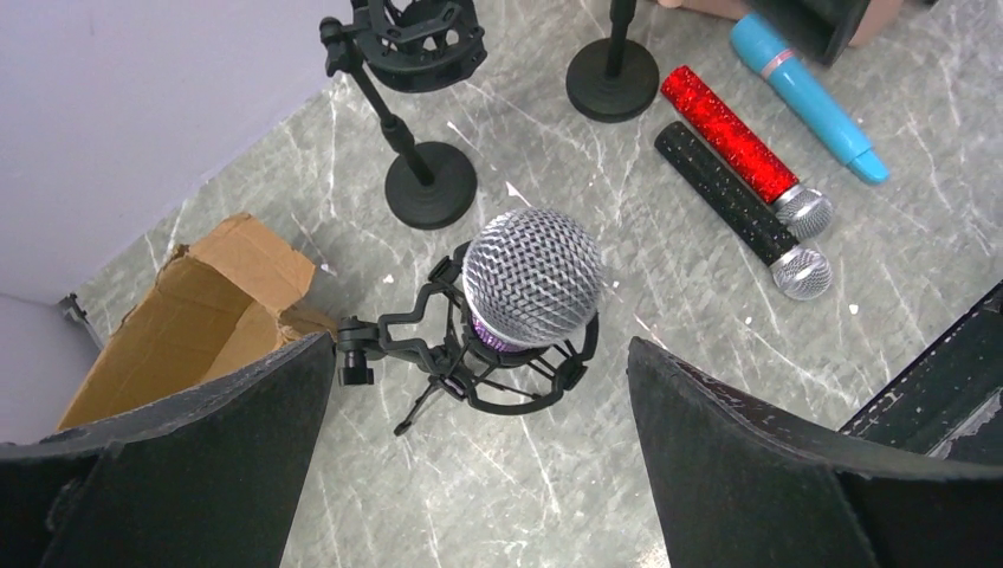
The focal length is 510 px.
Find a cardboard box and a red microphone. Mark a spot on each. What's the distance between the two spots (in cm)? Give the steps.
Cardboard box: at (218, 314), depth ≈ 56.7 cm
Red microphone: at (802, 207), depth ≈ 50.9 cm
Gap in the image plane ≈ 62.8 cm
Depth gap = 56.7 − 50.9 = 5.8 cm
Total distance = √(gap in the image plane² + depth gap²) = √(62.8² + 5.8²) = 63.1 cm
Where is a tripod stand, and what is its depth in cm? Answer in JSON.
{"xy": [429, 184], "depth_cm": 59.8}
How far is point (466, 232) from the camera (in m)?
0.599
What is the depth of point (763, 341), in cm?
53.1
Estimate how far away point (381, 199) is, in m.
0.623
